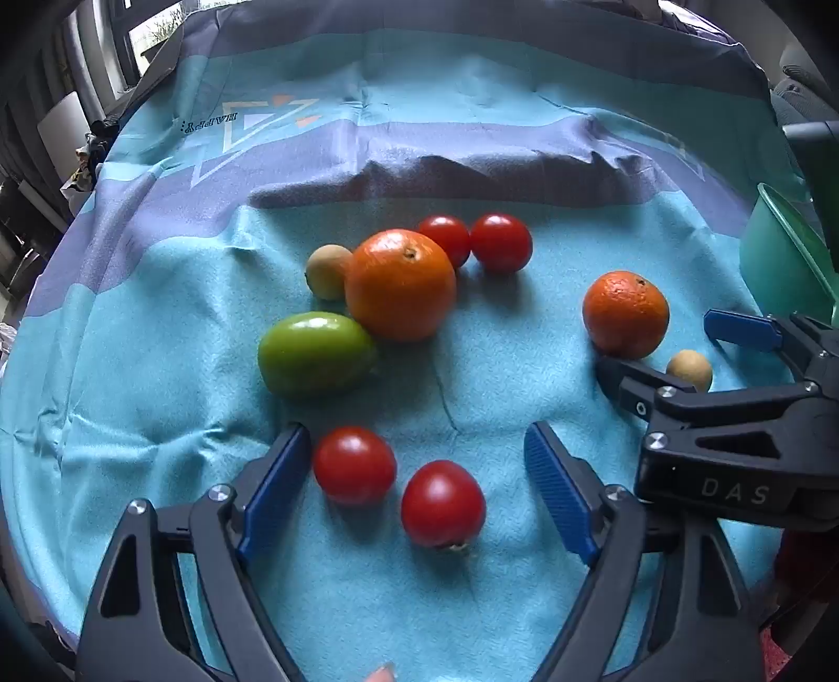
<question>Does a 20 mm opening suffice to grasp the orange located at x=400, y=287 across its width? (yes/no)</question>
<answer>no</answer>
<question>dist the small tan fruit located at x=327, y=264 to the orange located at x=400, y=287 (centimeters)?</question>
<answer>3.8</answer>
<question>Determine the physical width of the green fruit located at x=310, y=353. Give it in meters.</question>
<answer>0.030</answer>
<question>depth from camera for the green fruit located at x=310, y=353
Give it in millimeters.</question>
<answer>106</answer>
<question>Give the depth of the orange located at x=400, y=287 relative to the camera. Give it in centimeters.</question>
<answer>11.1</answer>
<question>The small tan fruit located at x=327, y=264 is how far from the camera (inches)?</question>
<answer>5.0</answer>
